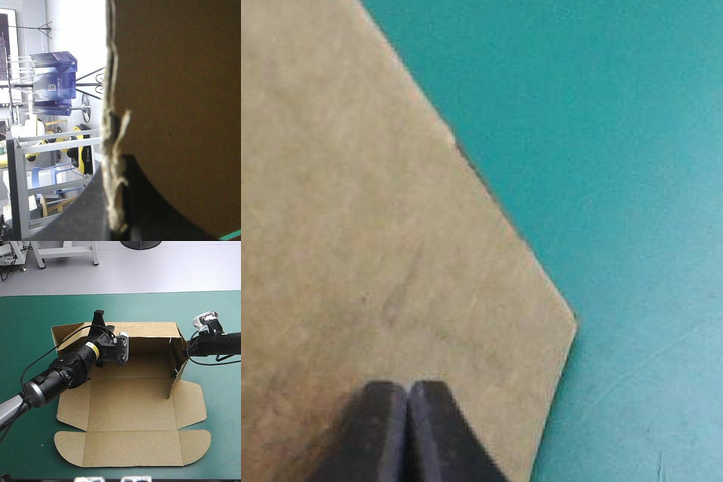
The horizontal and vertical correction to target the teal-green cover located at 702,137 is 103mm to the right and 15mm up.
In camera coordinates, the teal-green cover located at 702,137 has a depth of 258mm.
